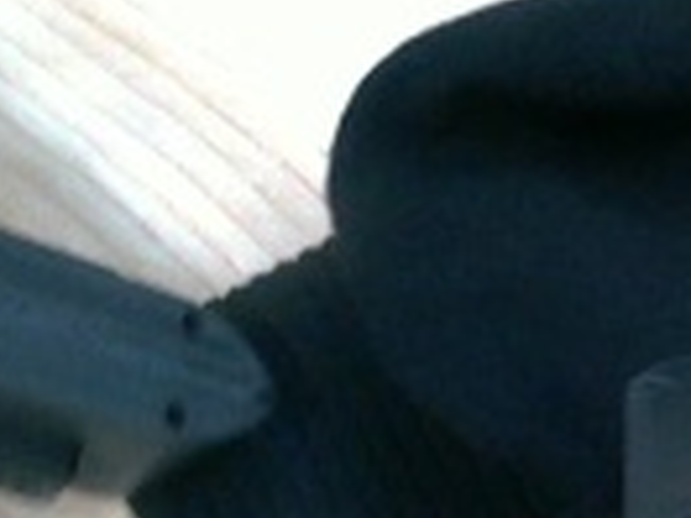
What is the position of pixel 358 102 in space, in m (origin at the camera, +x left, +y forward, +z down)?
(-0.003, 0.174, -0.023)

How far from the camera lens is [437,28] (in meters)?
0.173

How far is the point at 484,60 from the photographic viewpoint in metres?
0.167

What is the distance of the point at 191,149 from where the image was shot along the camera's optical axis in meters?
0.183

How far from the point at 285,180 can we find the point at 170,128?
2.1 cm

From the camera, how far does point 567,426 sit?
0.134 meters

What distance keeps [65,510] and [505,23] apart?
9.0 centimetres

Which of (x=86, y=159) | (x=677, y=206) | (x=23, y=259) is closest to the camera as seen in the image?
(x=23, y=259)

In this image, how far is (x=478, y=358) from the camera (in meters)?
0.143

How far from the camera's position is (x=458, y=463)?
5.45 inches

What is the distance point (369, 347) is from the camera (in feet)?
0.494

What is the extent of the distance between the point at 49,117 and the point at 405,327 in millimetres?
72

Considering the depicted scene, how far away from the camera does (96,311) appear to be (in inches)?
5.25

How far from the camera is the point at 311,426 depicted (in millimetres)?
142

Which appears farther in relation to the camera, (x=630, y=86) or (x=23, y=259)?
(x=630, y=86)

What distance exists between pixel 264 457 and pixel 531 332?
1.42 inches

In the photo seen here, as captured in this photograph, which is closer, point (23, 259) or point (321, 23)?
point (23, 259)

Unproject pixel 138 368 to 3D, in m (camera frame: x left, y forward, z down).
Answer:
(0.022, 0.133, 0.012)

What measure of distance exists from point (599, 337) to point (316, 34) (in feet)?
0.242

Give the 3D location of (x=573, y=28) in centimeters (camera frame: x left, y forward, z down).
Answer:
(-3.3, 16.6, -3.3)

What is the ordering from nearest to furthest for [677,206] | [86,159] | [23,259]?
[23,259] → [677,206] → [86,159]

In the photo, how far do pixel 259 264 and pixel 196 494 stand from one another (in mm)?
36
